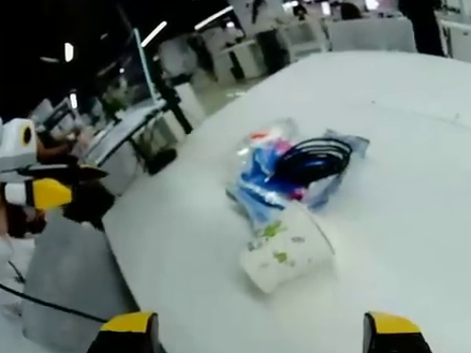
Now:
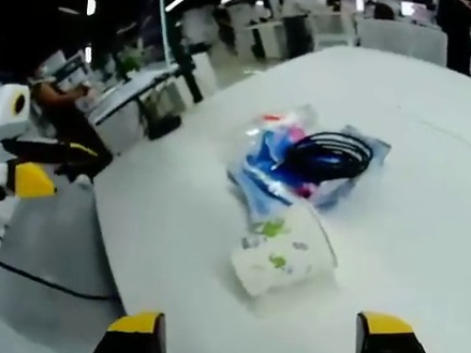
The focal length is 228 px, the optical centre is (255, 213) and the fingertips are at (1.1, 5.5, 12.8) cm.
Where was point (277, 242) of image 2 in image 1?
[278, 240]
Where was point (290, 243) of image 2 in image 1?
[289, 238]
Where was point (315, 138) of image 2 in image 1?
[301, 147]
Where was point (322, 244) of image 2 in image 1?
[318, 236]
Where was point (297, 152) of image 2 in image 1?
[285, 163]
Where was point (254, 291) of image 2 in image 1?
[265, 287]
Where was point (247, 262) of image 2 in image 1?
[255, 262]
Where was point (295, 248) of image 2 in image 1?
[293, 242]
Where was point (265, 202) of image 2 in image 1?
[264, 211]
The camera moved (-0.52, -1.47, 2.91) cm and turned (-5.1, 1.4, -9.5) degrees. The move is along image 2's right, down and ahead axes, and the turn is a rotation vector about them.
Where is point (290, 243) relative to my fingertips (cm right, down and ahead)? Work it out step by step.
In image 1: (289, 238)
Lens distortion: small
Without the rotation = (289, 238) rotated by (5.1, -1.4, 9.5) degrees = (280, 222)
Shift in y = 222 - 243 = -21 px
Pixels from centre = 222 - 213 = 9 px
Depth = (focal length * move down - pixels from centre * move ahead) / shift = (228 * (-1.47) - 9 * 2.91) / (-21) = (-335.16 - 26.19) / (-21) = -361.35 / (-21) = 17.2 cm
Right of the camera = (x - centre x) * depth / focal length = (290 - 255) * 17.2 / 228 = 2.6 cm
Down from the camera = (y - centre y) * depth / focal length = (243 - 213) * 17.2 / 228 = 2.3 cm
From the fingertips = (right, down, depth) - fingertips = (2.6, 2.3, 17.2) - (1.1, 5.5, 12.8) = (1.5, -3.2, 4.4) cm
Between the fingers? no
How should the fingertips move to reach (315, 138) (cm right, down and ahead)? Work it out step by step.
In image 1: (301, 147)
Lens distortion: small
Without the rotation = (301, 147) rotated by (5.1, -1.4, 9.5) degrees = (309, 133)
Shift in x = 309 - 315 = -6 px, too small to triangulate
Depth by eye ~ 30.6 cm
Right of the camera ~ 8.7 cm
Down from the camera ~ -10.6 cm
From the fingertips = (right, down, depth) - fingertips = (8.7, -10.6, 30.6) - (1.1, 5.5, 12.8) = (7.6, -16.1, 17.8) cm
Between the fingers? no
